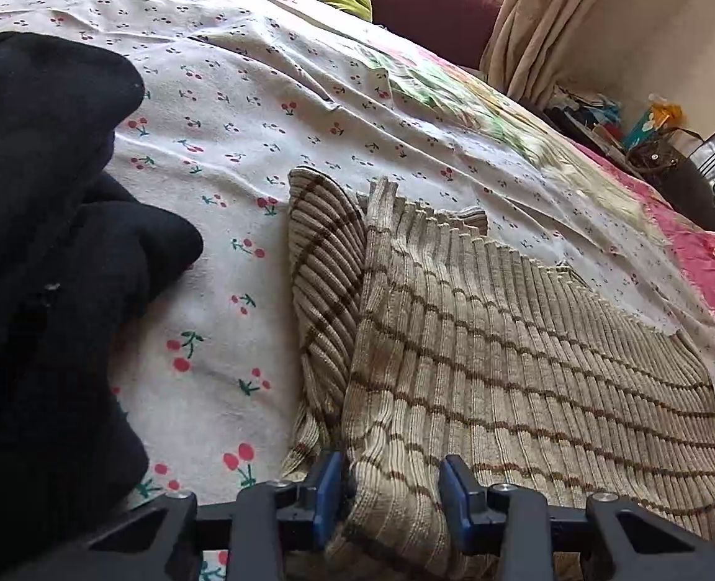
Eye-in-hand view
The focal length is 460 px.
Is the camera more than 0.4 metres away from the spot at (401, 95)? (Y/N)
Y

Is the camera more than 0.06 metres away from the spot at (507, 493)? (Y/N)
Y

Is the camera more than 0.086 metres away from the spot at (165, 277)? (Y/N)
Y

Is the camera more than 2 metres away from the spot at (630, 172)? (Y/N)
N

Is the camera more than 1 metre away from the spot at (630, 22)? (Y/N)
Y

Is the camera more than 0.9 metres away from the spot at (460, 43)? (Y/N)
Y

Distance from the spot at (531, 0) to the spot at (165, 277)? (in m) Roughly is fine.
2.1 metres

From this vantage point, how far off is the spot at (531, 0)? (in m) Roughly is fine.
1.7 metres

